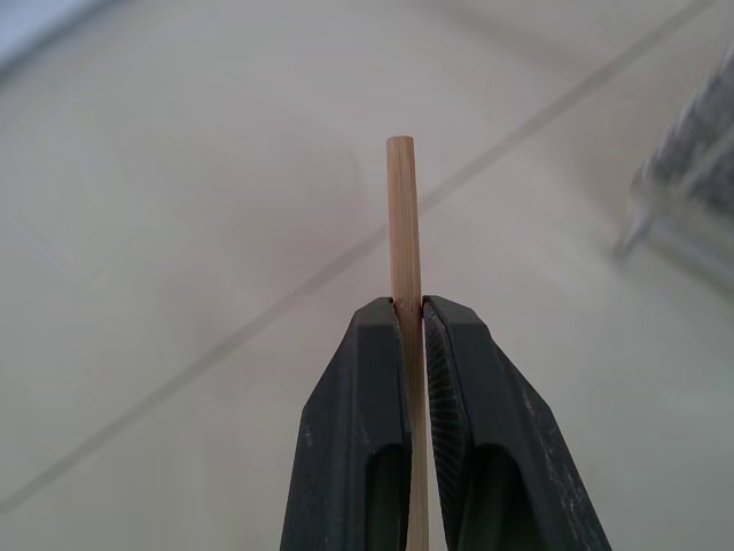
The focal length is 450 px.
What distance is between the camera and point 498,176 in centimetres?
17.0

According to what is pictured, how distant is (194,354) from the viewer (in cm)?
16.4

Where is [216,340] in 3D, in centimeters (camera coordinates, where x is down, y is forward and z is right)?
(2.3, 16.4, -5.5)

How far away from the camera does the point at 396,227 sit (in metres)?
0.102

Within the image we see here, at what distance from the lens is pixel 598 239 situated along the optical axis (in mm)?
151

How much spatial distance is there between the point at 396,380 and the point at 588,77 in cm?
17.1

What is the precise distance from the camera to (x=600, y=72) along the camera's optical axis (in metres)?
0.181

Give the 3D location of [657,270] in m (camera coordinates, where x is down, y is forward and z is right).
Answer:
(-0.002, 0.144, 0.093)

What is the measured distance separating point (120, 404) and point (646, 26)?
10.03 inches

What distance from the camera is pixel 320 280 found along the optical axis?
0.166 m

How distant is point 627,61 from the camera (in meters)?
0.181

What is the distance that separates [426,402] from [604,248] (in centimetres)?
9.1

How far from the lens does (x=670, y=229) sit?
146mm

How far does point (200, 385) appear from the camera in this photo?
0.522 ft

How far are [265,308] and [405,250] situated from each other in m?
0.080

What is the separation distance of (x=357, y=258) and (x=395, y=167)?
6.6cm

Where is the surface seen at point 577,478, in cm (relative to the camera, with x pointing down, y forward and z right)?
(2.7, 6.0, 2.8)

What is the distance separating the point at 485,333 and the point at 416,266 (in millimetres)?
29
